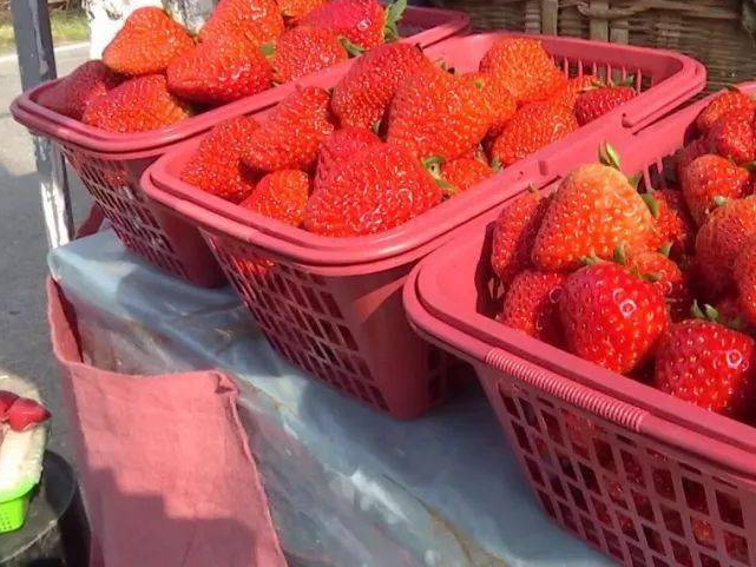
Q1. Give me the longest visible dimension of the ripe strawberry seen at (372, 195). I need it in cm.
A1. approximately 5.7 cm

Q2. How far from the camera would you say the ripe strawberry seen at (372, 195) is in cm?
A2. approximately 53.3 cm

